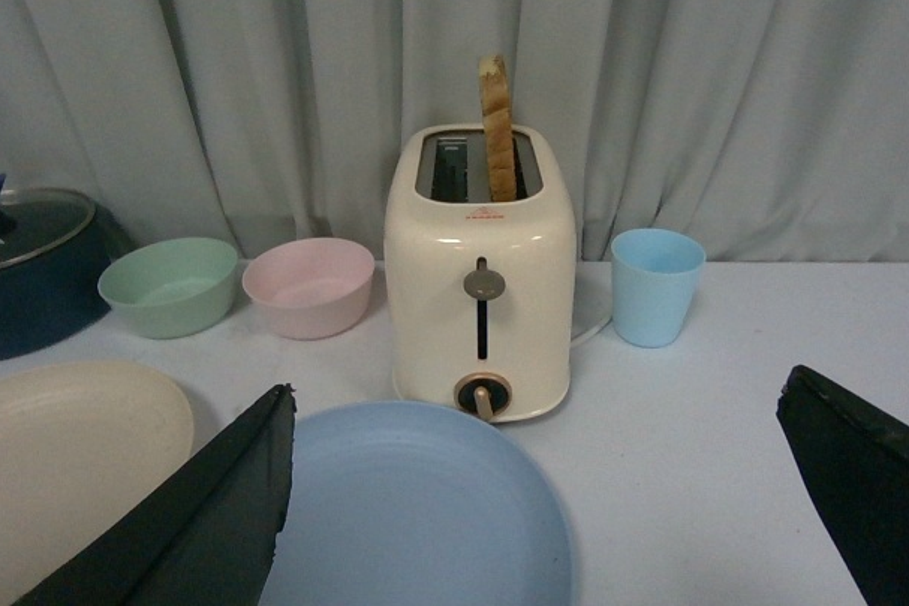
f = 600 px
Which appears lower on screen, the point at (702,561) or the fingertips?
the point at (702,561)
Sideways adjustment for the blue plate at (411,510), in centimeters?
4.2 to the left
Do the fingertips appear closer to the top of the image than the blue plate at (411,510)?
yes
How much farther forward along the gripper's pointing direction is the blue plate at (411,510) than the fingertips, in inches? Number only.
6.4
